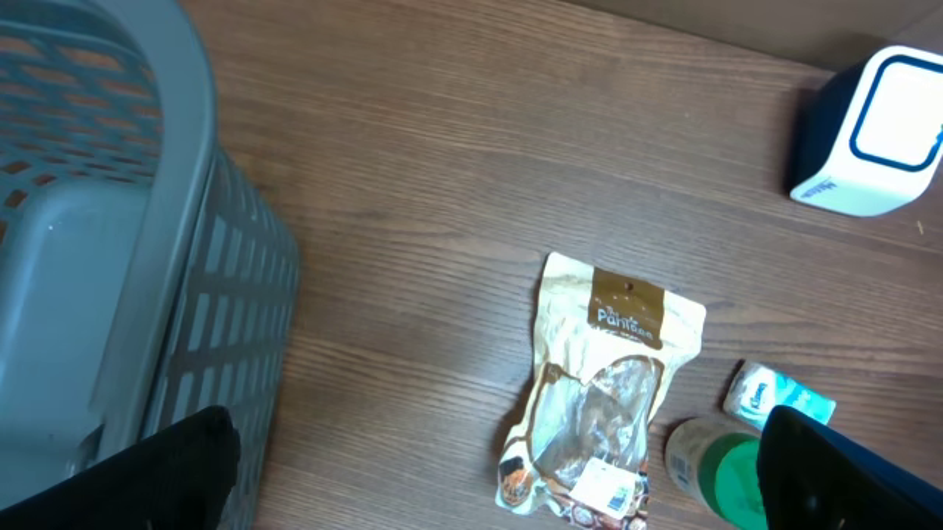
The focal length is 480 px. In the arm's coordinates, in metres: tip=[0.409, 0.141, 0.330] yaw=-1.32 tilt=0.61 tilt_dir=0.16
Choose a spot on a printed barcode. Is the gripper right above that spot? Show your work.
Printed barcode: at (616, 501)
Spot straight below the gripper: (448, 359)
Error right in the image ~ 0.139 m
Error up in the image ~ -0.112 m
Image right, in the arm's axes = (cos(yaw), sin(yaw)) = (cos(-1.32), sin(-1.32)) = (0.248, -0.969)
Image up, in the arm's axes = (-sin(yaw), cos(yaw)) = (0.969, 0.248)
Move = error right * image right + error up * image up = 0.139 * (0.248, -0.969) + (-0.112) * (0.969, 0.248) = (-0.074, -0.162) m
Target = tip + move = (0.409, 0.141) + (-0.074, -0.162) = (0.335, -0.021) m
Distance to move = sqrt((-0.074)**2 + (-0.162)**2) = 0.178 m
Lined up (within 0.02 m)? 0.178 >= 0.02, so no
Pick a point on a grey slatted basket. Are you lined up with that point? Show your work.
Grey slatted basket: at (149, 249)
Spot straight below the gripper: (448, 359)
Error right in the image ~ -0.102 m
Error up in the image ~ 0.047 m
Image right, in the arm's axes = (cos(yaw), sin(yaw)) = (cos(-1.32), sin(-1.32)) = (0.248, -0.969)
Image up, in the arm's axes = (-sin(yaw), cos(yaw)) = (0.969, 0.248)
Move = error right * image right + error up * image up = -0.102 * (0.248, -0.969) + 0.047 * (0.969, 0.248) = (0.020, 0.110) m
Target = tip + move = (0.409, 0.141) + (0.020, 0.110) = (0.429, 0.251) m
Distance to move = sqrt(0.020**2 + 0.110**2) = 0.112 m
Lined up (within 0.02 m)? 0.112 >= 0.02, so no
